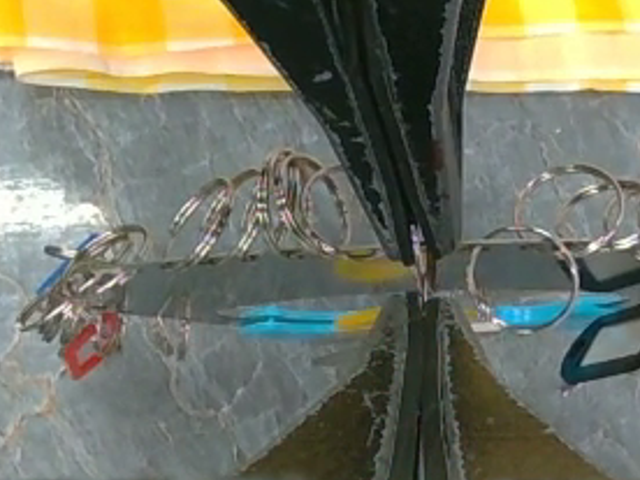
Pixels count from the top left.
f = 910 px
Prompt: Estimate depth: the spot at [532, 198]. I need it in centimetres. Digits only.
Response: 38.4

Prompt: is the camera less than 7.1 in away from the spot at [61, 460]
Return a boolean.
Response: False

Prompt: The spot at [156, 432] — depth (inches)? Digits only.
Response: 13.3

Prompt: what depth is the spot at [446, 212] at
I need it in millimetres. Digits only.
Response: 157

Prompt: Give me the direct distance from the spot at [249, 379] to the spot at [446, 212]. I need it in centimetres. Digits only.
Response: 20.3

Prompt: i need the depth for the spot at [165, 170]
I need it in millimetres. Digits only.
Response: 359

